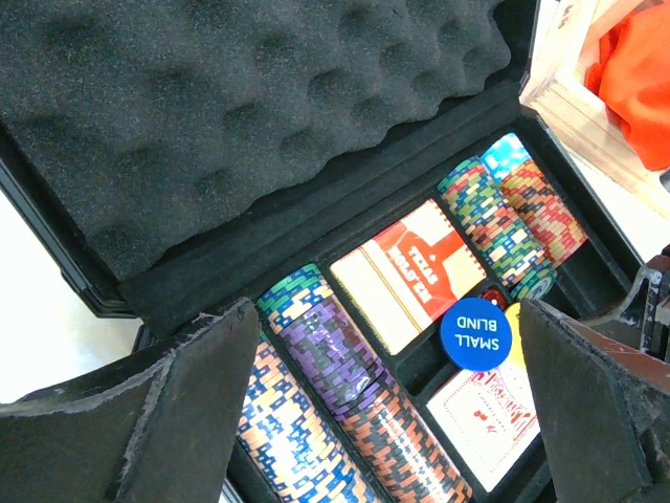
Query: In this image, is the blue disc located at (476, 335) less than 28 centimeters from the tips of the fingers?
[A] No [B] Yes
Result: [B]
